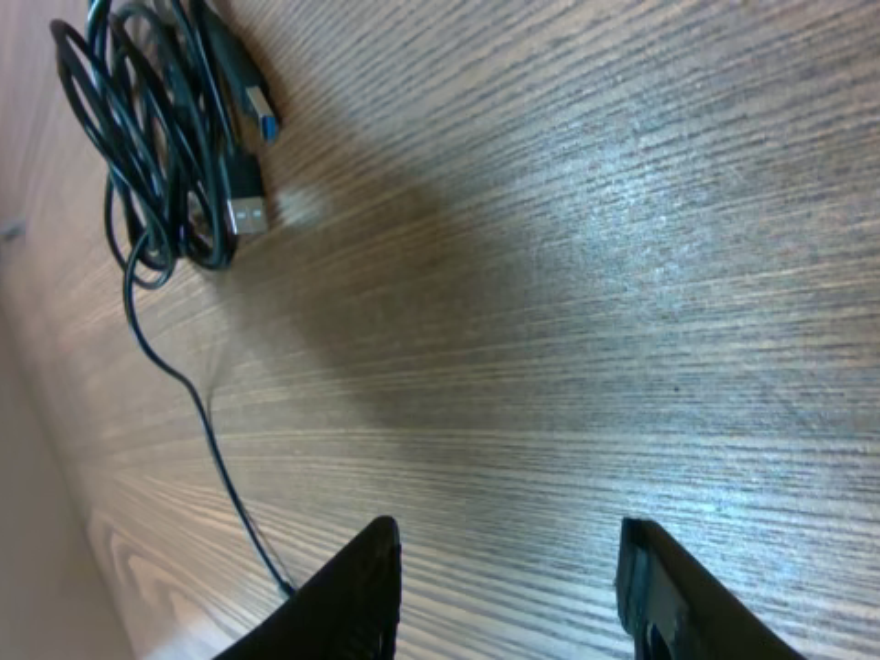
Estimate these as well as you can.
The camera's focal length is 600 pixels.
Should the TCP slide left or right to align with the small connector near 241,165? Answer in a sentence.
With the gripper as reference, the small connector near 241,165 sits to the left.
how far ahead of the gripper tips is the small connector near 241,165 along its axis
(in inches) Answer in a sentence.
Only counting the approach direction, the small connector near 241,165 is forward of the fingertip plane by 5.9 in.
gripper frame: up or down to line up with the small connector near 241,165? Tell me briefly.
The gripper should go up.
